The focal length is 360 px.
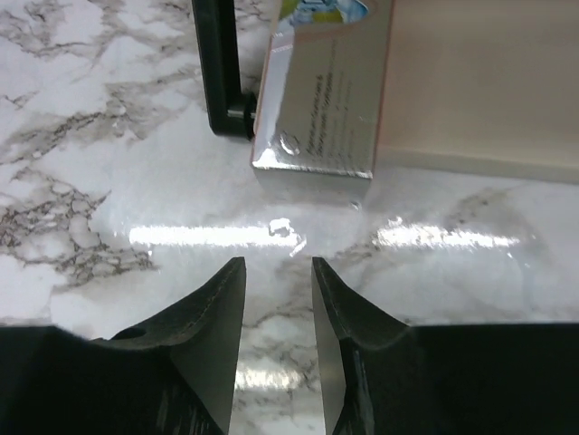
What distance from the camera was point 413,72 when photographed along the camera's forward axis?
0.175 metres

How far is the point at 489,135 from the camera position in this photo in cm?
16.8

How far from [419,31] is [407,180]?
7.6cm

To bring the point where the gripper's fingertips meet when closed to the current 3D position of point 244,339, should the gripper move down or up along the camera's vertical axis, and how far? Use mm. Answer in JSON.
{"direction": "down", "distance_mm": 49}

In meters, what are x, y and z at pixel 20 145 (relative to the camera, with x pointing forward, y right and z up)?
(0.236, -0.182, 0.050)

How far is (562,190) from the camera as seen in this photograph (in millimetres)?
184

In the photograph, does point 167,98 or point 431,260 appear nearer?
point 431,260

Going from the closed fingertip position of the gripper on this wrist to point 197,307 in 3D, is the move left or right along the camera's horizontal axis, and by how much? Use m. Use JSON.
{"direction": "left", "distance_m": 0.019}

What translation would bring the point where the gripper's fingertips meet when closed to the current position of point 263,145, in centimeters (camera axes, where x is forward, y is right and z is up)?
(-1.3, -0.5, 4.8)

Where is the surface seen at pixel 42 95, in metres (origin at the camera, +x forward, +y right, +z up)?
(0.236, -0.168, 0.083)

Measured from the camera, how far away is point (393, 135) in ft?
0.570

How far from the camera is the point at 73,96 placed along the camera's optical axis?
0.763 ft

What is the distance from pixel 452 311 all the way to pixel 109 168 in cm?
22.1

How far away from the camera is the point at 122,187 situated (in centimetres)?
22.2

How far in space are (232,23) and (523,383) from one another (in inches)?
7.18

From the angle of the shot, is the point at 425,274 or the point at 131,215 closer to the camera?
the point at 425,274

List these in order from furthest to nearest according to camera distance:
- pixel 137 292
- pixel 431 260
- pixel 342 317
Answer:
pixel 137 292 → pixel 431 260 → pixel 342 317

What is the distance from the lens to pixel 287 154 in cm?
13.5

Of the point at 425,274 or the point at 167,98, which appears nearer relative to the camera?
the point at 425,274

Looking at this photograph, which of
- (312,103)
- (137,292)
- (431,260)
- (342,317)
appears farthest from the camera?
(137,292)

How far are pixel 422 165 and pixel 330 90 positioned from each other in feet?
0.225

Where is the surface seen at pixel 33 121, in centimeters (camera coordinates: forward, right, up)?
(23.5, -17.3, 6.5)

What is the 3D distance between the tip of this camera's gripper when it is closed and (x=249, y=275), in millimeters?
61

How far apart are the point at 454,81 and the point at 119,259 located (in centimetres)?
21.3

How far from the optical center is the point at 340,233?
200 mm

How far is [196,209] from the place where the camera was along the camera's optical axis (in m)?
0.214

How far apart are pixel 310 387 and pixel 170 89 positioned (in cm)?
19.7
